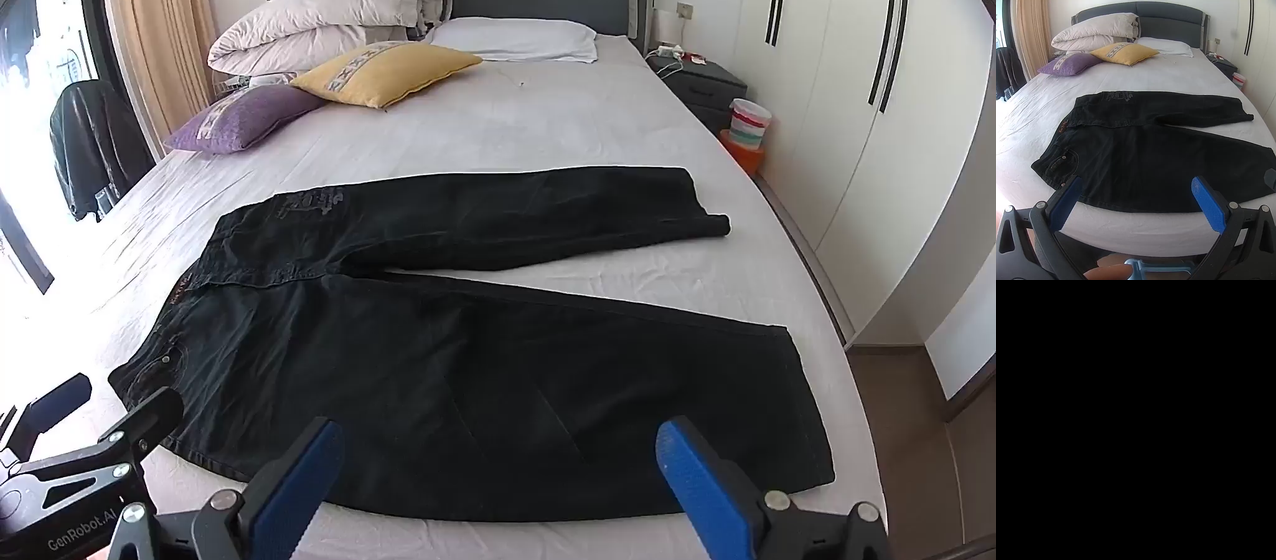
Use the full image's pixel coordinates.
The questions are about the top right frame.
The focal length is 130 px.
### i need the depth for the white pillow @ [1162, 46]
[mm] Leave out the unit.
1210

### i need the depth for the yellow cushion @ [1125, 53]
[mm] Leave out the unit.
788

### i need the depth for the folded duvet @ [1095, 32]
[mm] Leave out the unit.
1023

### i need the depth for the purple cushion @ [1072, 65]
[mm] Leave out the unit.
695

